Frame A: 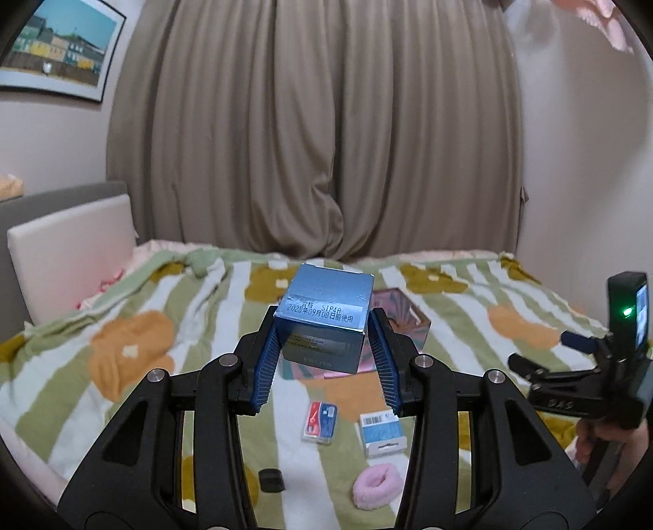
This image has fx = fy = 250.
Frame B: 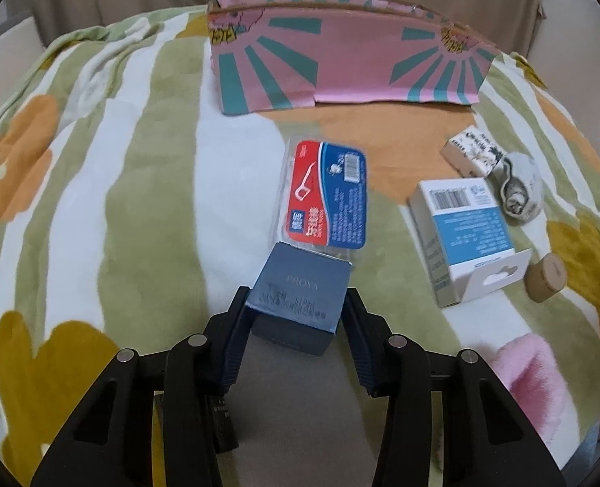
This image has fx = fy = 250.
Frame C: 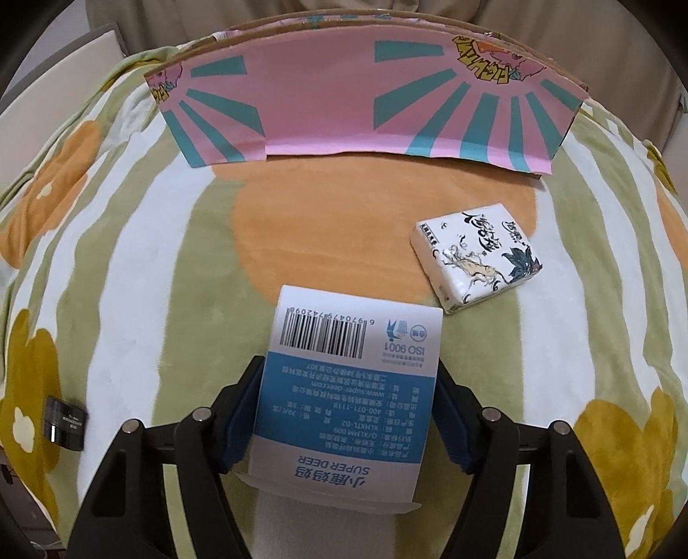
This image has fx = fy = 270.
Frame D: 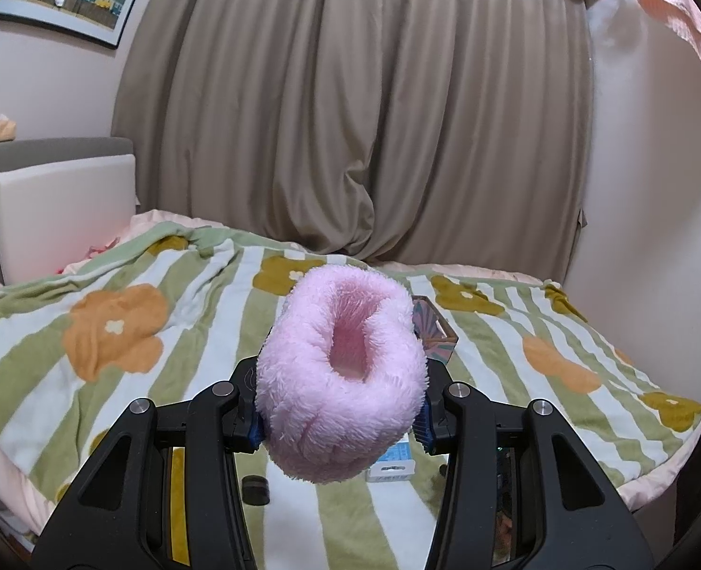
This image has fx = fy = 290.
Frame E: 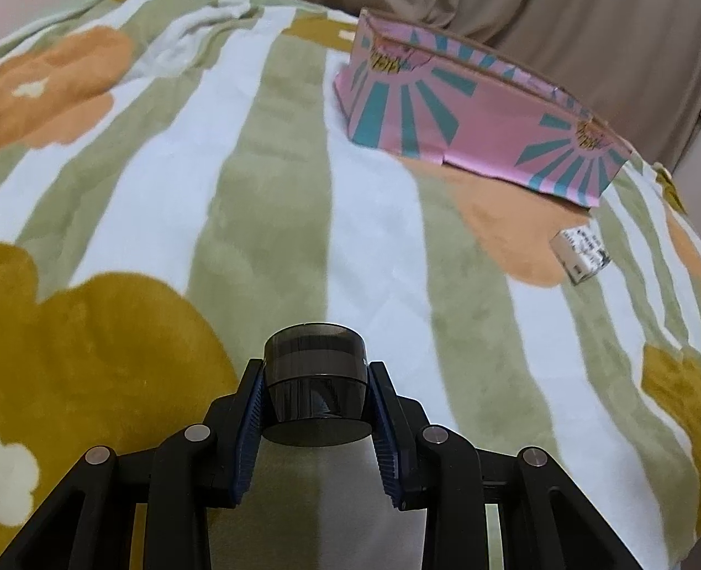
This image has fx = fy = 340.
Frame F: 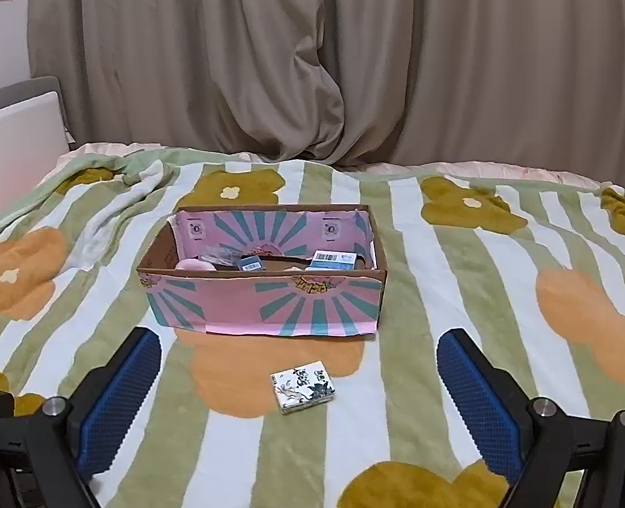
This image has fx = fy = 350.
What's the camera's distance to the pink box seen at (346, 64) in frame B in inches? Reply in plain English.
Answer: I'd estimate 7.2 in.
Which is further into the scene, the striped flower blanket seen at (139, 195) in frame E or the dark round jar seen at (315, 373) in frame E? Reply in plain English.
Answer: The striped flower blanket sits farther back.
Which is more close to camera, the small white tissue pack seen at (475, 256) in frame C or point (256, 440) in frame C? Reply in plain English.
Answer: Point (256, 440) in frame C, I think.
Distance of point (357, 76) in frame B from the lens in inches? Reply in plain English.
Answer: The depth is 7.8 in.
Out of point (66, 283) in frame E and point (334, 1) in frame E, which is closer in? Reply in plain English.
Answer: Point (66, 283) in frame E is closest.
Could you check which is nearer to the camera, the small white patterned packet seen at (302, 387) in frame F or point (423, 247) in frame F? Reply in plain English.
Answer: Closer: the small white patterned packet seen at (302, 387) in frame F
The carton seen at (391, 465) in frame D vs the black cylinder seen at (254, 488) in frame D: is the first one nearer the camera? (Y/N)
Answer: N
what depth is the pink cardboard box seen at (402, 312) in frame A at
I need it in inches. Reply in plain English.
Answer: 25.3 in, roughly.
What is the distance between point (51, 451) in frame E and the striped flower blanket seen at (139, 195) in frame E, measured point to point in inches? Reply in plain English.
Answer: It comes to 6.4 in.
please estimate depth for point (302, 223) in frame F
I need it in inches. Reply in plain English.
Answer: Maybe 20.3 in.
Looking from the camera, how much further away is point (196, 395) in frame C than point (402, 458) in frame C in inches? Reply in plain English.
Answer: Close to 0.9 in.
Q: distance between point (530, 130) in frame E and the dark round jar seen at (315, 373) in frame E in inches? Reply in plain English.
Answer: Around 12.3 in.
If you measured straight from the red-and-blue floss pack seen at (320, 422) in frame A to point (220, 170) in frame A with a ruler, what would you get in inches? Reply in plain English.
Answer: My estimate is 41.1 in.
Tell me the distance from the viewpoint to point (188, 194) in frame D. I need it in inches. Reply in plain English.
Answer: The depth is 42.3 in.
